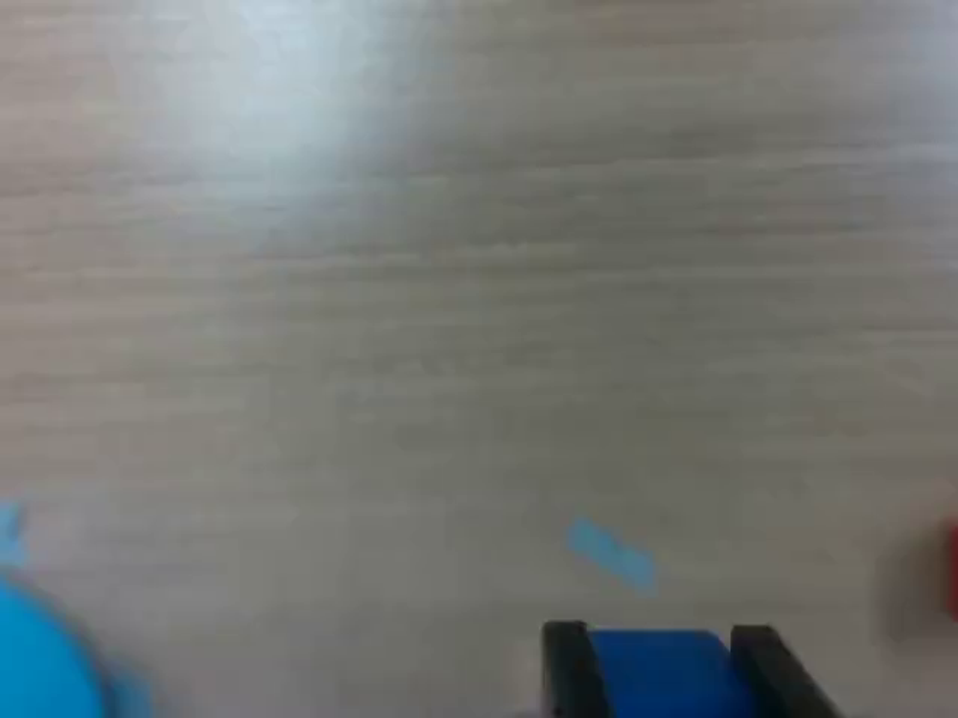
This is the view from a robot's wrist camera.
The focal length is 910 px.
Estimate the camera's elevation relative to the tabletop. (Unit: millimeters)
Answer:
211 mm
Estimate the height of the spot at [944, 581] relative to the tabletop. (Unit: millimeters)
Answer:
0 mm
